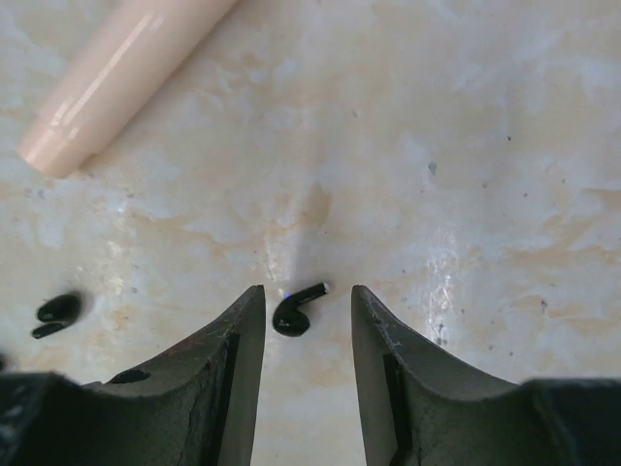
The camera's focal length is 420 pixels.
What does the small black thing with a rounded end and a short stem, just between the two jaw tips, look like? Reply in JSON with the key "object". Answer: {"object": "earbud"}
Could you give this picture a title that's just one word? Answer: Earbuds
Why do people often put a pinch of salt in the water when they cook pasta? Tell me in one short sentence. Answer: Salt seasons the pasta as it cooks, so it tastes less bland.
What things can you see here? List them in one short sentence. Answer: There are some small black earbuds, a smooth pale pink cylinder and black gripper fingers over a marbled cream surface.
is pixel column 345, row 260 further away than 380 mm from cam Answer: nope
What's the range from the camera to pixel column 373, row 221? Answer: around 200 mm
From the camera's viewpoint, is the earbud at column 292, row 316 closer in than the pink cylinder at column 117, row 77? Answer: nope
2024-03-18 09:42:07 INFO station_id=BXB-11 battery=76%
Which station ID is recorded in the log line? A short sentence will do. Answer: The station ID recorded is BXB-11.
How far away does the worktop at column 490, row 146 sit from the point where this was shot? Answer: around 193 mm
